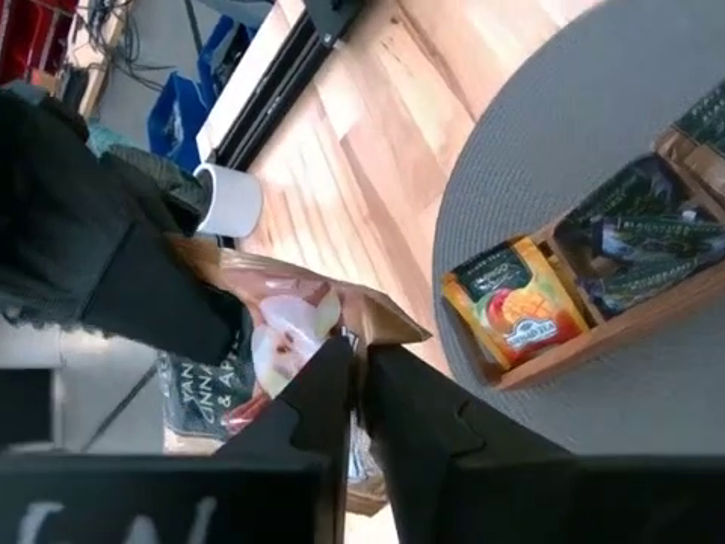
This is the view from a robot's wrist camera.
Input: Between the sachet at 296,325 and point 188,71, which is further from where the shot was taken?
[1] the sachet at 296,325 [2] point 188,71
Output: [2] point 188,71
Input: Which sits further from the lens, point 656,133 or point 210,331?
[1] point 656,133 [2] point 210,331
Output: [1] point 656,133
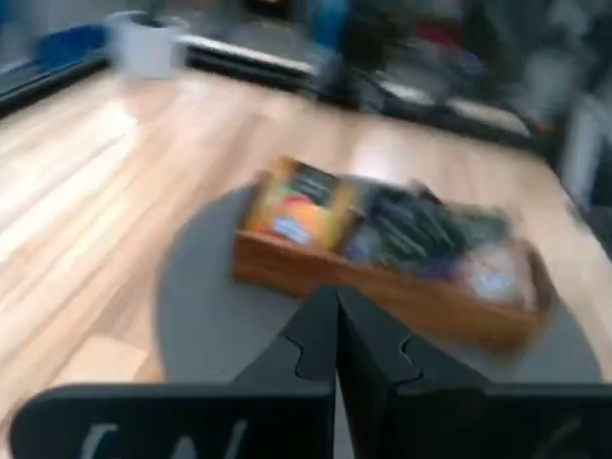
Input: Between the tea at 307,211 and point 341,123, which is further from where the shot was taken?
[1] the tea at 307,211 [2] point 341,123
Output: [2] point 341,123
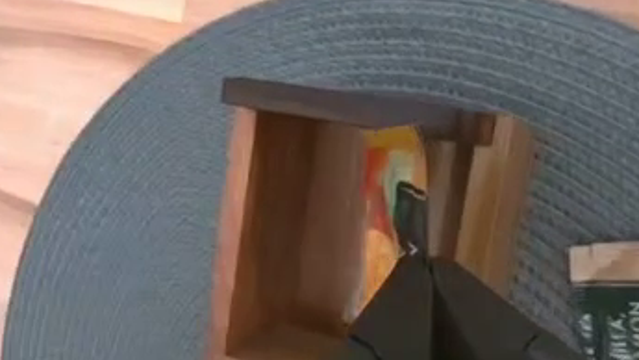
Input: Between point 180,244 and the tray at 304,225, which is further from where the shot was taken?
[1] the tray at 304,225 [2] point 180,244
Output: [2] point 180,244
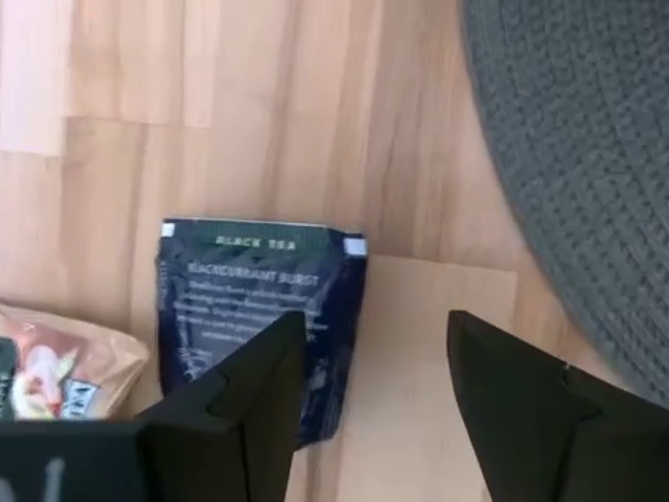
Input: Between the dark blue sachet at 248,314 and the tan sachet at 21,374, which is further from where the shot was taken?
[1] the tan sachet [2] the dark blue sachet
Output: [1] the tan sachet
